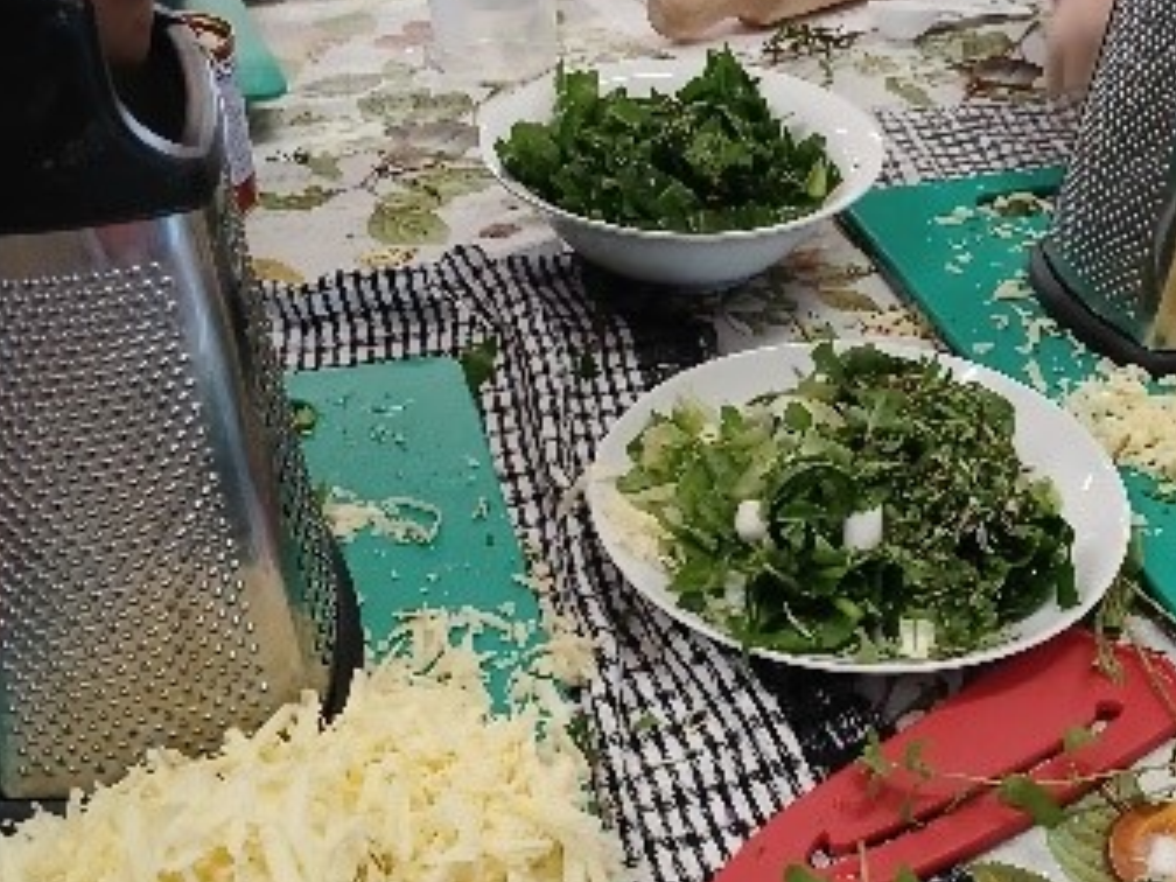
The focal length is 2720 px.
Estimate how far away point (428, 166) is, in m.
1.167
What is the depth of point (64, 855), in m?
0.781
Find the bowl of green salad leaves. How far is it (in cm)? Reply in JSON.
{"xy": [680, 166], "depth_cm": 105.1}
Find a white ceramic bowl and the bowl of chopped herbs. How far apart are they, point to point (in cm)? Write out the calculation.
White ceramic bowl: pixel (789, 369), depth ≈ 99.5 cm
Bowl of chopped herbs: pixel (859, 509), depth ≈ 88.8 cm
Offset in the image plane ≈ 5.3 cm
Depth offset = 99.5 - 88.8 = 10.7 cm
Straight-line distance = √(offset in the image plane² + depth offset²) = √(5.3² + 10.7²) = 11.9 cm
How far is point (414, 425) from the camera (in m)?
0.980
